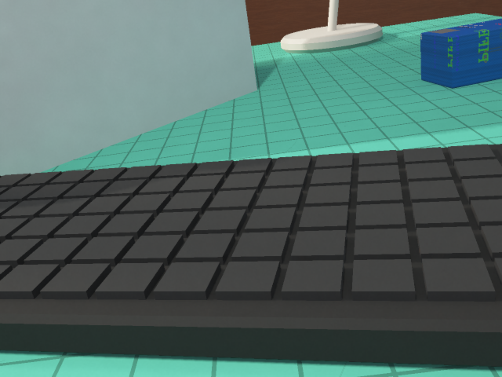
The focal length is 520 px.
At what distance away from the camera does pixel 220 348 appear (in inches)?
5.58

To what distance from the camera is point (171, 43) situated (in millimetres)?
401

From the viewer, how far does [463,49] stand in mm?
378

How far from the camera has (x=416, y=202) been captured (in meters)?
0.18

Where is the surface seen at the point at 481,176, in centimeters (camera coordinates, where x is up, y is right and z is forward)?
(0.5, 8.7, 19.4)

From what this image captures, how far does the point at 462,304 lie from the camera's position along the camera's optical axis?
130 mm

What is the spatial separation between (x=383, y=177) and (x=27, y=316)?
0.14 m

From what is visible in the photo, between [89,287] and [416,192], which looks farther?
[416,192]

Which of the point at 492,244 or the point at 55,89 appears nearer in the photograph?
the point at 492,244

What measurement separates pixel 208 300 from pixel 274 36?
11.612ft

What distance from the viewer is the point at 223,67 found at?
1.467ft

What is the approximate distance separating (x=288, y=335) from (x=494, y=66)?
333 millimetres

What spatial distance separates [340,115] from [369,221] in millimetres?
202

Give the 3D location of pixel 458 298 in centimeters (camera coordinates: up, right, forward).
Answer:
(-2.8, 5.3, 13.1)

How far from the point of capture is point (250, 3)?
350.2 centimetres

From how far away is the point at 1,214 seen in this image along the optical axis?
23.0 cm

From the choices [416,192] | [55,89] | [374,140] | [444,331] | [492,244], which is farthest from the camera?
[55,89]

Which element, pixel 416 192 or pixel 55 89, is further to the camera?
pixel 55 89

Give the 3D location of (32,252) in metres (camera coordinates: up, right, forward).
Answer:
(-0.024, -0.081, 0.191)

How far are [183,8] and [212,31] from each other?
0.117ft

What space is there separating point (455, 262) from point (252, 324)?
0.06 m

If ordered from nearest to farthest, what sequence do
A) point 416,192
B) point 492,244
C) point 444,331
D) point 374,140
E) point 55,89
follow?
point 444,331
point 492,244
point 416,192
point 374,140
point 55,89

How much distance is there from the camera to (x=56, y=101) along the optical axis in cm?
33.9
